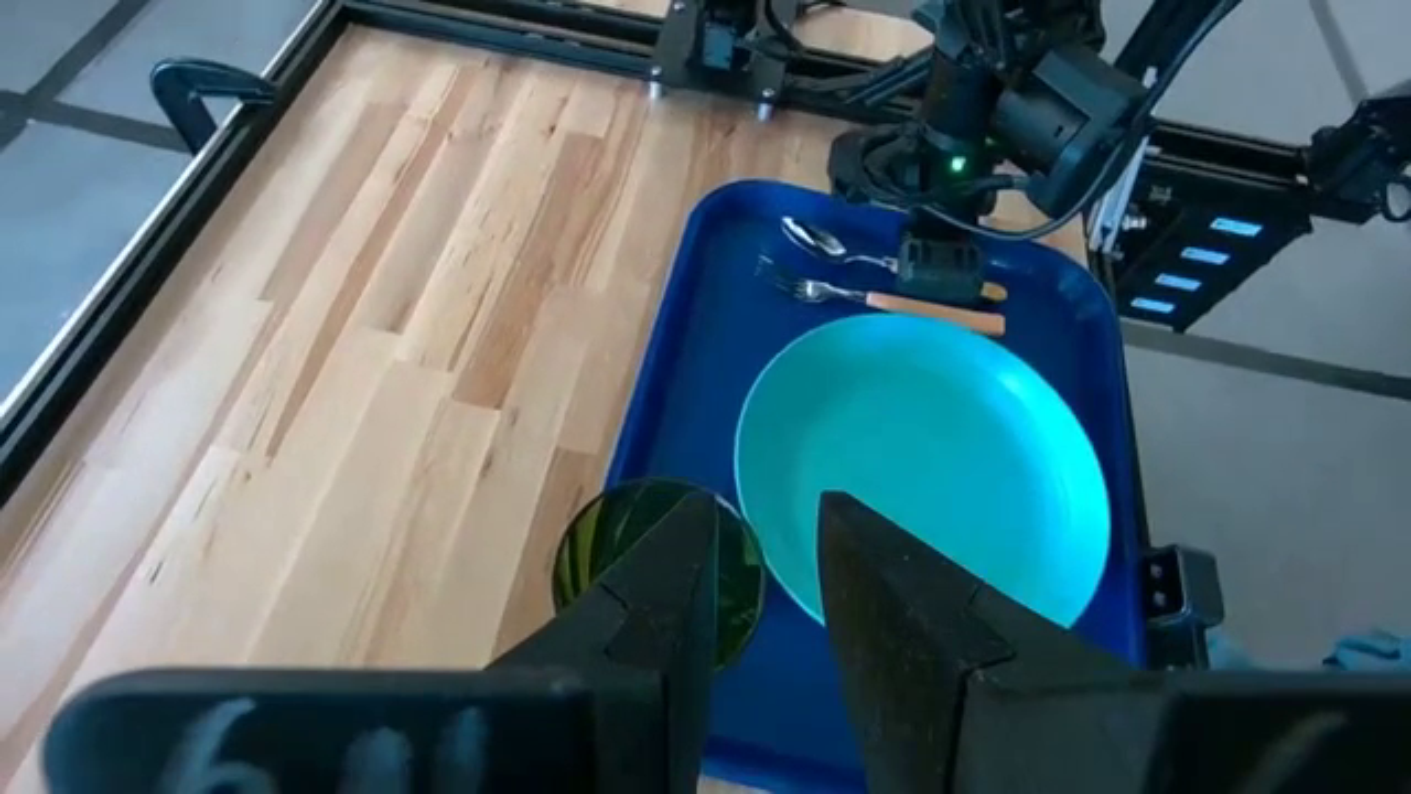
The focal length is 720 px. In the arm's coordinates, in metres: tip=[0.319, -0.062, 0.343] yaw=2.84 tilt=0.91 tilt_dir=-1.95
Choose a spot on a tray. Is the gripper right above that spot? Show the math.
Tray: pixel (781, 748)
Where the gripper would land: (672, 763)
Error right in the image ≈ 0.064 m
Error up in the image ≈ 0.009 m
Image right, in the arm's axes = (cos(yaw), sin(yaw)) = (cos(2.84), sin(2.84)) = (-0.955, 0.297)
Image up, in the arm's axes = (-sin(yaw), cos(yaw)) = (-0.297, -0.955)
Move = error right · image right + error up · image up = 0.064 · (-0.955, 0.297) + 0.009 · (-0.297, -0.955) = (-0.064, 0.010) m
Target = tip + move = (0.319, -0.062) + (-0.064, 0.010) = (0.255, -0.052) m
Distance to move = √((-0.064)² + 0.010²) = 0.065 m
Lined up (within 0.02 m)? 0.065 ≥ 0.02, so no
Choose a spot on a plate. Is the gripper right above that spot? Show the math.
Plate: pixel (898, 415)
Where the gripper would land: (672, 763)
Error right in the image ≈ 0.162 m
Error up in the image ≈ 0.234 m
Image right, in the arm's axes = (cos(yaw), sin(yaw)) = (cos(2.84), sin(2.84)) = (-0.955, 0.297)
Image up, in the arm's axes = (-sin(yaw), cos(yaw)) = (-0.297, -0.955)
Move = error right · image right + error up · image up = 0.162 · (-0.955, 0.297) + 0.234 · (-0.297, -0.955) = (-0.224, -0.175) m
Target = tip + move = (0.319, -0.062) + (-0.224, -0.175) = (0.095, -0.237) m
Distance to move = √((-0.224)² + (-0.175)²) = 0.284 m
Lined up (within 0.02 m)? 0.284 ≥ 0.02, so no
